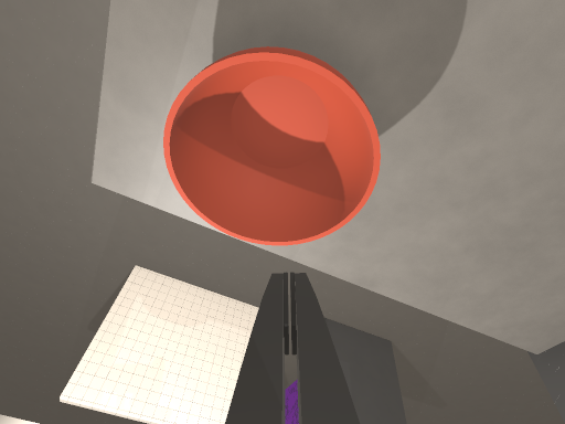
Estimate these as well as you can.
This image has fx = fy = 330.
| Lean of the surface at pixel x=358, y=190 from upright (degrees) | 5 |
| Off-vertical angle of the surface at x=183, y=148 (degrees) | 10 |
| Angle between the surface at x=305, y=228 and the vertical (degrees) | 5 |
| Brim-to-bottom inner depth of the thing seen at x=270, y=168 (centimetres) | 8 |
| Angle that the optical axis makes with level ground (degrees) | 51 |
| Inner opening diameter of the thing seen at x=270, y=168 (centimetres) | 16 |
